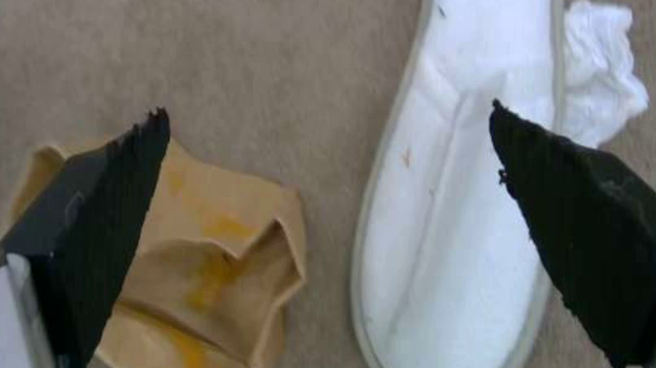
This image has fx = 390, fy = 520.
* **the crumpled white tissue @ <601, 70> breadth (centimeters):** 4.1
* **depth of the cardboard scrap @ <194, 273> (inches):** 10.1
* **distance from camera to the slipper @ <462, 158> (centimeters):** 22.7
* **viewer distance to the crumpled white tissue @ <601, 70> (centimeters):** 24.4
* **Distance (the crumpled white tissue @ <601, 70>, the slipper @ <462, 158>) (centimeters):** 10.4
